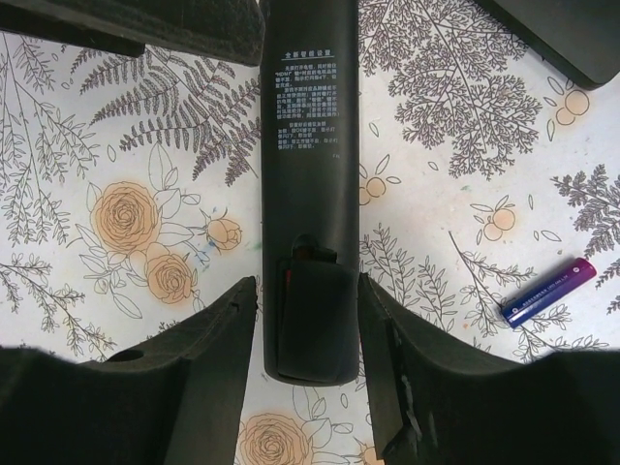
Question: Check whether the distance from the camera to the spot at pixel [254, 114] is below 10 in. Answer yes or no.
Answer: yes

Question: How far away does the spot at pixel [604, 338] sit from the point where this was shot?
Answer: 17.2 cm

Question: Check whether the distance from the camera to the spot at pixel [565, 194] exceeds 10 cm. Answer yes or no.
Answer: yes

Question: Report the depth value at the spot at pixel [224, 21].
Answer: 9.2 cm

